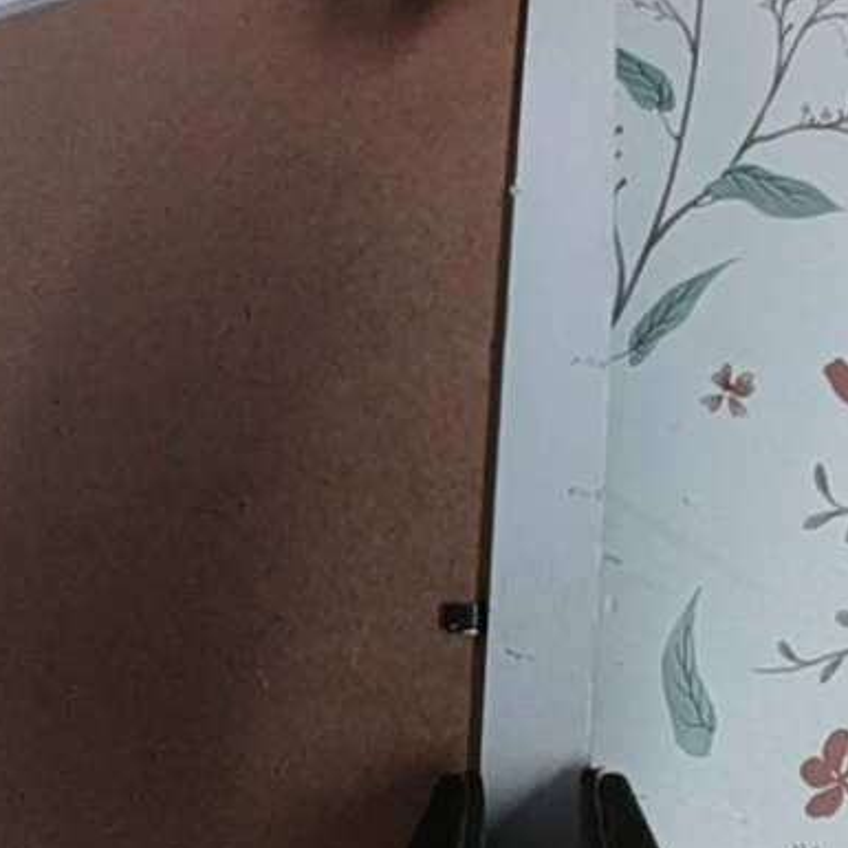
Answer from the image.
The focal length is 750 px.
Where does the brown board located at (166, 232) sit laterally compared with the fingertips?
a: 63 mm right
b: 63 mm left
b: 63 mm left

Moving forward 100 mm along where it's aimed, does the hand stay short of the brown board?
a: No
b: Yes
a: No

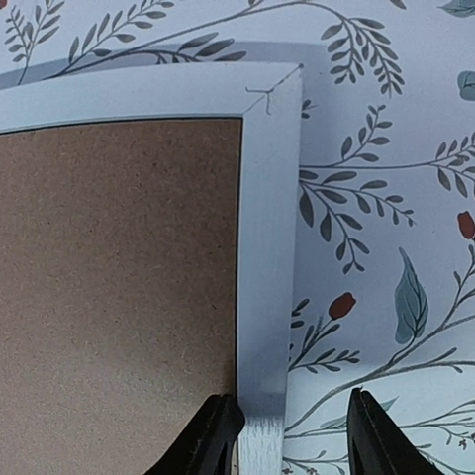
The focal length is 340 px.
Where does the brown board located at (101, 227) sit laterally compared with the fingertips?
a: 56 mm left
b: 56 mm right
a: 56 mm left

